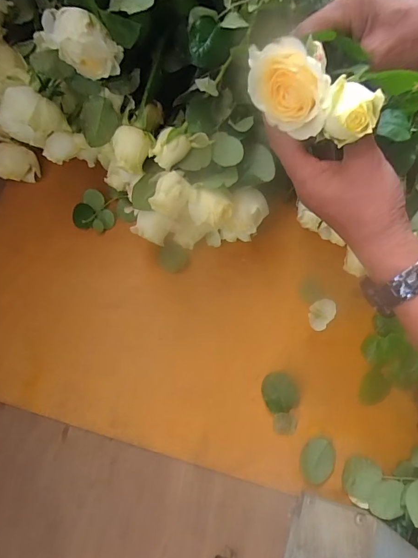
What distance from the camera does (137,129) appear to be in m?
0.394

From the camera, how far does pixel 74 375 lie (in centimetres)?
43.1

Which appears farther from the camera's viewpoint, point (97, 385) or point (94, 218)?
point (94, 218)

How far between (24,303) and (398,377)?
467 millimetres

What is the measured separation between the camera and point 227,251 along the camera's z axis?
0.473 m

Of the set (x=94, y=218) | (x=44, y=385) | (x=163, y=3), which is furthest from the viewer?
(x=94, y=218)

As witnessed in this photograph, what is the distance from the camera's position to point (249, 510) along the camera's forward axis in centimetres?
37.9

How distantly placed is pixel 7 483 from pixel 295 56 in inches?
19.60

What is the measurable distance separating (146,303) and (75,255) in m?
0.112

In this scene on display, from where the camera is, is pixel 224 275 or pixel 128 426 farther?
pixel 224 275

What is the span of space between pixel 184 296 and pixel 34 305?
7.25 inches

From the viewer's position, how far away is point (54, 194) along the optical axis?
490mm

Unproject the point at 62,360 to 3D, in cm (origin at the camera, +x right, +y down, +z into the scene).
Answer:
(-17.5, 9.9, 43.7)

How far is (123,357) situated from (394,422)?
334 mm

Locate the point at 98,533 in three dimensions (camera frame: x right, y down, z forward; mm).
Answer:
(-119, 276, 378)

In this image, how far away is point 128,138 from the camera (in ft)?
1.288

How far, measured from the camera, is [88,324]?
0.449 m

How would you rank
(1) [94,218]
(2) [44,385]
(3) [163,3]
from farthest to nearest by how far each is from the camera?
1. (1) [94,218]
2. (2) [44,385]
3. (3) [163,3]

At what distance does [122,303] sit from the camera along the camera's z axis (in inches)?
17.86

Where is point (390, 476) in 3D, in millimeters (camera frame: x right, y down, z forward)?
(204, 222, 377)

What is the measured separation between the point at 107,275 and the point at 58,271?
62 mm

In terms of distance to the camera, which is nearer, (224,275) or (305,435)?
(305,435)

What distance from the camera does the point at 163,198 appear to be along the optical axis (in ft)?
1.269
